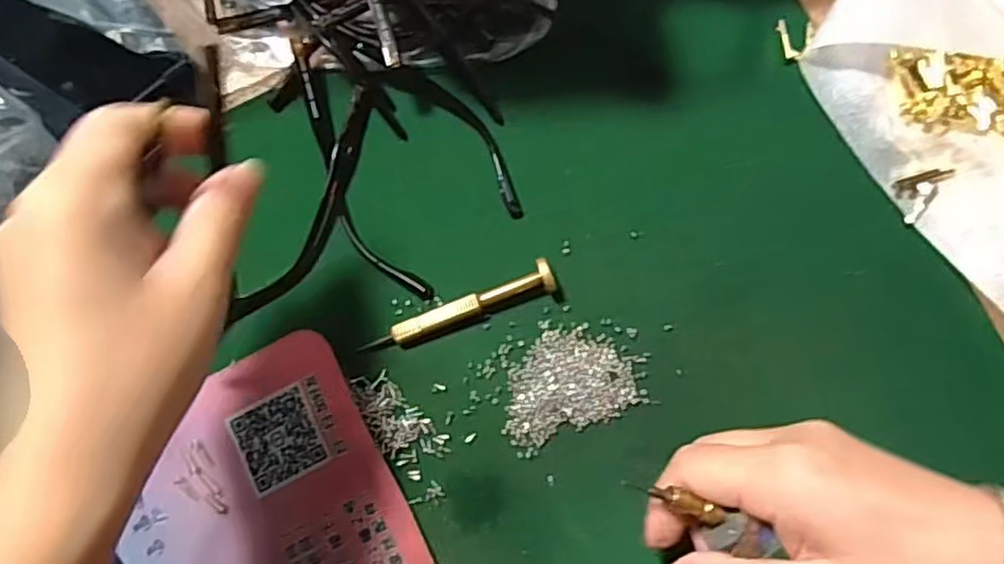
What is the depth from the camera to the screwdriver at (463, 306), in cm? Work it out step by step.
Edges: (359, 348), (557, 279)
Physical size parallel to the image plane: about 9.2 cm
Size in pixels = sqrt((557 - 359)^2 + (348 - 279)^2) = 210 px
Focal length: about 680 px
Distance from the camera = focal length * physical size / size in pixels = 680 * 9.2 / 210 = 29.8 cm
